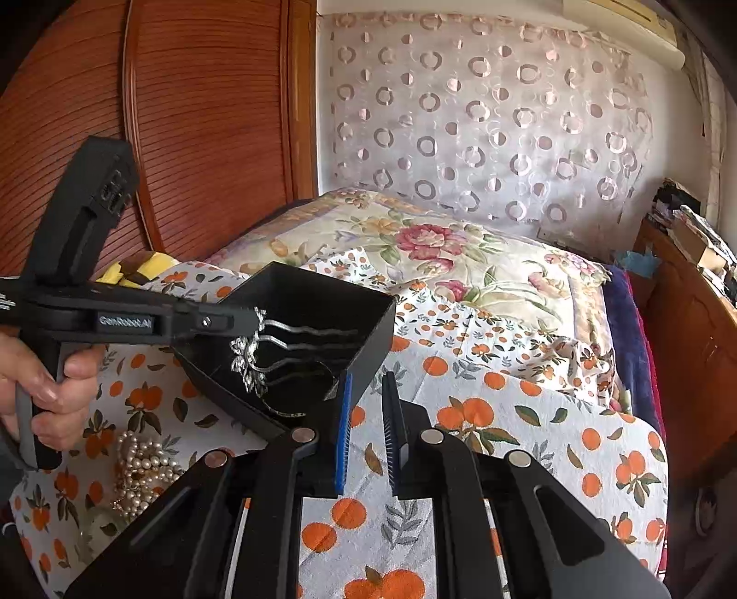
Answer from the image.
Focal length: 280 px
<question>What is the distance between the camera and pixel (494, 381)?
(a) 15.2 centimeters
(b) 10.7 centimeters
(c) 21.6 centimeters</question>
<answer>c</answer>
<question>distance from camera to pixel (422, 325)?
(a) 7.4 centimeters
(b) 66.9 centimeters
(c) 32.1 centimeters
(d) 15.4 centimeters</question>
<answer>b</answer>
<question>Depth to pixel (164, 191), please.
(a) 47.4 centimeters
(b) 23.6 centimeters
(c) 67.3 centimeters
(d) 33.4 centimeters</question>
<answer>c</answer>
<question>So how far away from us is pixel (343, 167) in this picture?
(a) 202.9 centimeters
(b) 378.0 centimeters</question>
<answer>a</answer>
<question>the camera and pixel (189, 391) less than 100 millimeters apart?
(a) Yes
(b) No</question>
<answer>b</answer>
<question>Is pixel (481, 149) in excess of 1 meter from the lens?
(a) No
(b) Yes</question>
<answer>b</answer>
